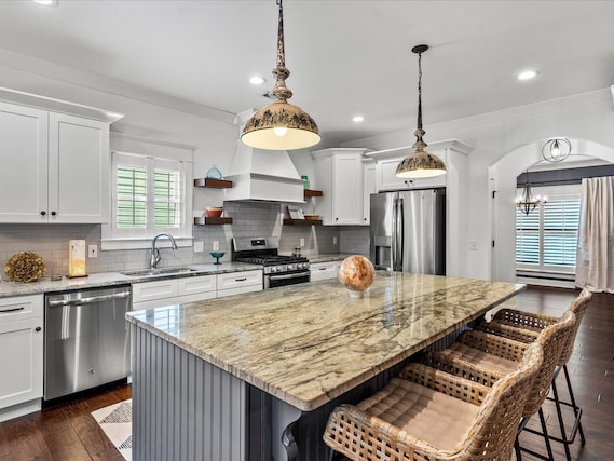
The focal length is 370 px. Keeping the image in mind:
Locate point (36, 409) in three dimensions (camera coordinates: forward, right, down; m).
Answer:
(2.58, -1.96, 1.30)

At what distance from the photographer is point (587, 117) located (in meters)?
3.93

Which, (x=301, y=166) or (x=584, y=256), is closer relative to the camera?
(x=301, y=166)

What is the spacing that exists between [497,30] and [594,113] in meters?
2.06

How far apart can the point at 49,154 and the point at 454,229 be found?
14.0ft

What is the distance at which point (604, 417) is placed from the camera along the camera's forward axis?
2.60m

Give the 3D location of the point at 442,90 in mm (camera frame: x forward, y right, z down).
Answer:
(3733, 1367, -1413)

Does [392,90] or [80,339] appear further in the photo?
[392,90]

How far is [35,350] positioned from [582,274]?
30.4 ft

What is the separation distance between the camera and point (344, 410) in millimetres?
1203

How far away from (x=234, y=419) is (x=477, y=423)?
2.49ft

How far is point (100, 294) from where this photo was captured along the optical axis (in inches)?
110

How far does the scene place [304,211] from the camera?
5.55 m

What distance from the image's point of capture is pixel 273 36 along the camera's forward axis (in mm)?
2626

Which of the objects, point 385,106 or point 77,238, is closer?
point 77,238

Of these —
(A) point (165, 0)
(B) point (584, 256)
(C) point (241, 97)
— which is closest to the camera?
(A) point (165, 0)

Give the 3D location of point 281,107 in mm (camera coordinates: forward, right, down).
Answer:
(1680, -120, -566)

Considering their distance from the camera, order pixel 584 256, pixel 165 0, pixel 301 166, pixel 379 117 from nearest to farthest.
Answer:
pixel 165 0, pixel 379 117, pixel 301 166, pixel 584 256

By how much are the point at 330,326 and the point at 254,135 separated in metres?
1.11

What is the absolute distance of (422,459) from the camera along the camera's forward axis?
1.02m

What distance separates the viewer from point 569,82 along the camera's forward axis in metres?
3.60

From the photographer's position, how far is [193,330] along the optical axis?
1.52 m

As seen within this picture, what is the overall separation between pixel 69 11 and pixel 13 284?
1.96m
